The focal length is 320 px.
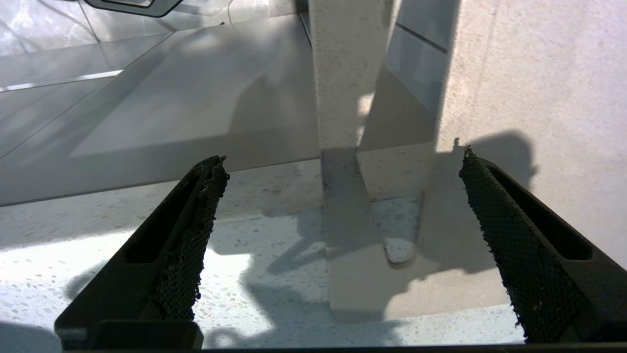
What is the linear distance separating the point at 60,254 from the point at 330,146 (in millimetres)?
135

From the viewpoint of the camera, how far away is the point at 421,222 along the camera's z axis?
147mm

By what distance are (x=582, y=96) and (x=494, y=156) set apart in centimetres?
3.6

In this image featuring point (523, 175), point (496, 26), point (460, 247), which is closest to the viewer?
point (496, 26)

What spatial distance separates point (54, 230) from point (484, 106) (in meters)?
0.194

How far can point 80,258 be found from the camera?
14.7 cm

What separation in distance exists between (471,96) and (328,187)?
0.064 meters

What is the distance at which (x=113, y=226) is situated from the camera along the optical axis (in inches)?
5.71

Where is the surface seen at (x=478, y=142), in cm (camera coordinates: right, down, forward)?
(6.4, -1.3, 12.3)

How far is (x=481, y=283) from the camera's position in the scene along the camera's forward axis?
0.586 ft

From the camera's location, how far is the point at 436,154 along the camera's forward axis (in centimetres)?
12.6

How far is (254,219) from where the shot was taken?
5.64 inches

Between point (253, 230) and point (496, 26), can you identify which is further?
point (253, 230)

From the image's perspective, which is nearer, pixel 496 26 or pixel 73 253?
pixel 496 26

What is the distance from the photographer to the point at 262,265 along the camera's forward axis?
160mm

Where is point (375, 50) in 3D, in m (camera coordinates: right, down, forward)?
(0.020, -0.042, 0.105)

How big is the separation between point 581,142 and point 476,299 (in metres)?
0.108

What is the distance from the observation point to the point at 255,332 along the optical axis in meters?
0.196

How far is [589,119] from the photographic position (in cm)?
12.1

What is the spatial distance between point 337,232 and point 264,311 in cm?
7.4

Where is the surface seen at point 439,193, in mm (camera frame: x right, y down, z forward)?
(54, 7, 136)

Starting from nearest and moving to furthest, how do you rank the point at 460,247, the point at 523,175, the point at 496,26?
the point at 496,26
the point at 523,175
the point at 460,247

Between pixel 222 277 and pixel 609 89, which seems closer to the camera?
pixel 609 89
